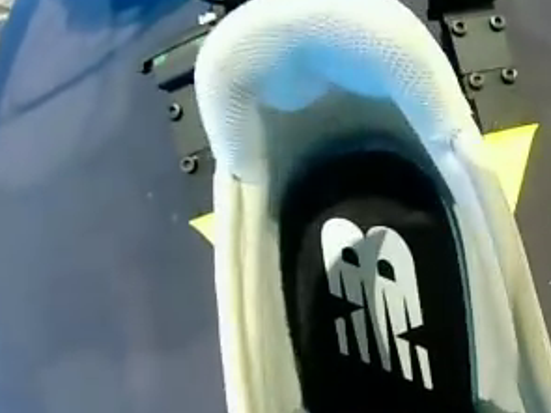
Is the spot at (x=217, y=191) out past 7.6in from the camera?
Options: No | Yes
No
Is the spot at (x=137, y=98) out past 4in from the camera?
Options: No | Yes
Yes
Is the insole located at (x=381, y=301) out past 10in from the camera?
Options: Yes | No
No
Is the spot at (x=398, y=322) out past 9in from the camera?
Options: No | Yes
No
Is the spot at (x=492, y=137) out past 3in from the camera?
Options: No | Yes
Yes
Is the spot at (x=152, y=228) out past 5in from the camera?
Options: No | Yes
Yes
